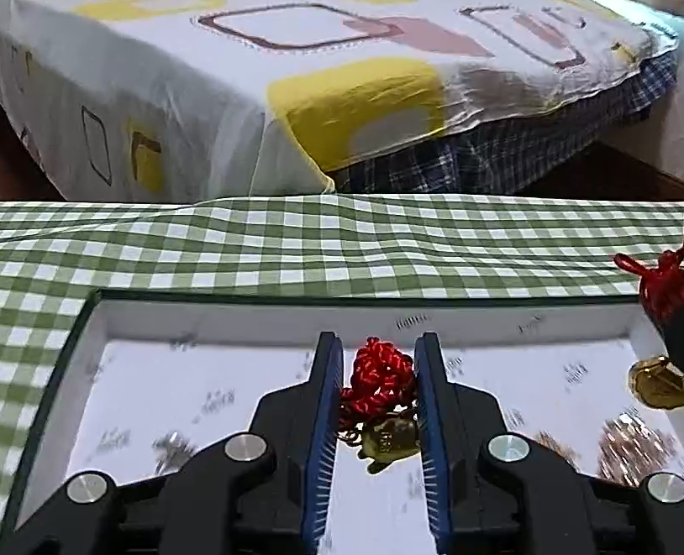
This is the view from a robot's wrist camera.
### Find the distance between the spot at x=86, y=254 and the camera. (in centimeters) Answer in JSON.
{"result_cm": 33.8}

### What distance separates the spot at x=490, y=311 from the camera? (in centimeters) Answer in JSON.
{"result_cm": 28.3}

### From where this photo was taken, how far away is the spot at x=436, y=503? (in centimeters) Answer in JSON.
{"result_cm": 7.7}

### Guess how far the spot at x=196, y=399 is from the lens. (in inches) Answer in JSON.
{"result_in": 10.1}

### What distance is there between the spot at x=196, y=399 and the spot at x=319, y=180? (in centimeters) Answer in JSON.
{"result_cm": 23.8}

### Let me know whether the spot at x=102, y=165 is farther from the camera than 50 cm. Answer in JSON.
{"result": true}

